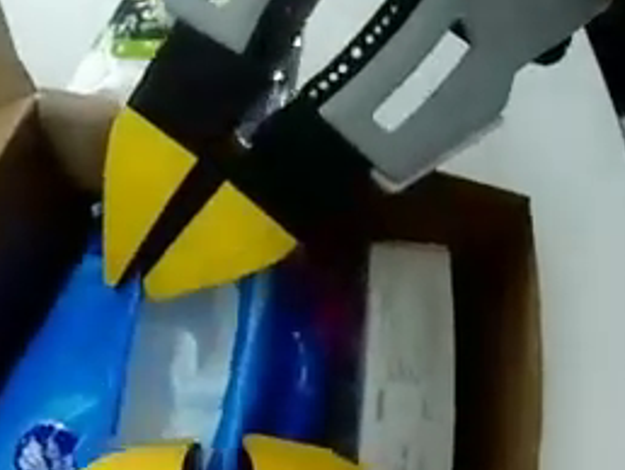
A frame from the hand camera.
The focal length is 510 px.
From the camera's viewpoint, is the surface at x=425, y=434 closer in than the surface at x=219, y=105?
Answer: No
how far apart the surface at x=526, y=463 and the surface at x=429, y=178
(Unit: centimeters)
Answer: About 8.2 cm
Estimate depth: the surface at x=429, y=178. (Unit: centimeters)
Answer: About 14.3 cm
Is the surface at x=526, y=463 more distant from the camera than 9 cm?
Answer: Yes
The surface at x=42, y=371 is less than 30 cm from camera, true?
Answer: Yes
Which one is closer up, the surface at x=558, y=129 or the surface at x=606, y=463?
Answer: The surface at x=606, y=463
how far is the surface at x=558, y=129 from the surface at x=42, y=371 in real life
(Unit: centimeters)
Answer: About 30.9 cm
